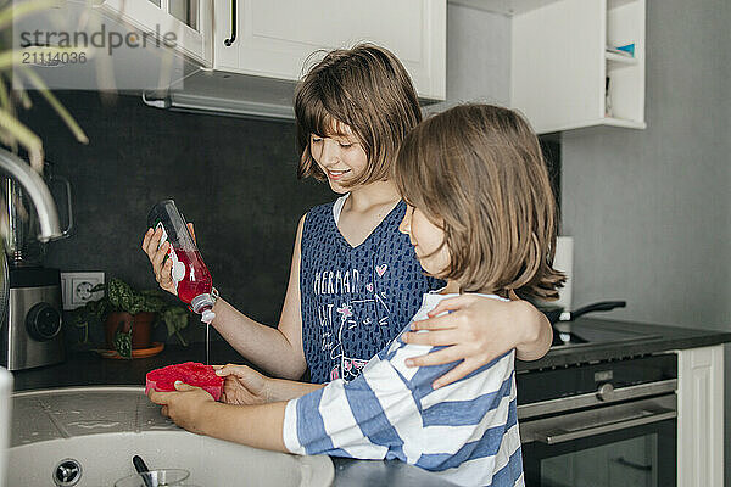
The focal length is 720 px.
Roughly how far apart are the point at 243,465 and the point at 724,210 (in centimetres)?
264

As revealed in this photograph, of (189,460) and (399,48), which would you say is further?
(399,48)

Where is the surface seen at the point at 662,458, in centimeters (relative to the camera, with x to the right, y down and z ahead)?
(76, 55, 183)

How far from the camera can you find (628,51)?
7.07 feet

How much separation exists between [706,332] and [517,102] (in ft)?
2.92

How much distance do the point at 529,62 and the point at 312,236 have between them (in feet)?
4.26

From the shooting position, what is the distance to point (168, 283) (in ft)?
3.66

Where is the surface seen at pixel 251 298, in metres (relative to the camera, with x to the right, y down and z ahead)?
(-0.29, 0.14, 1.83)

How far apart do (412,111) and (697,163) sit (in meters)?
2.06

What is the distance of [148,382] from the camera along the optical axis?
0.88 metres

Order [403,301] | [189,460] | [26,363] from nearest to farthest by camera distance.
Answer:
[189,460]
[403,301]
[26,363]

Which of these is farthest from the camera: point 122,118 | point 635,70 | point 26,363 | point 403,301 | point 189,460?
point 635,70

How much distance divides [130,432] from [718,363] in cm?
169

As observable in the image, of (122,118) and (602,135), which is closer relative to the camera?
(122,118)

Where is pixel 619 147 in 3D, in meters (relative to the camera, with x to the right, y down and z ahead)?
(0.90, -0.34, 2.54)

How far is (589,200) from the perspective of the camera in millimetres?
2467

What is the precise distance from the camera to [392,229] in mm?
1139

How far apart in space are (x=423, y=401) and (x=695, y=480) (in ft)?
5.03

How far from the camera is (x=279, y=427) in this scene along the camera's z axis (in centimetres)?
70

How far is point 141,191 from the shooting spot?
1.67 m

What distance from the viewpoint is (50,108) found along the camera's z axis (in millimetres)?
1508

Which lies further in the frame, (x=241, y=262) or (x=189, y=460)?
(x=241, y=262)

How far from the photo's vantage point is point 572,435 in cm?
161
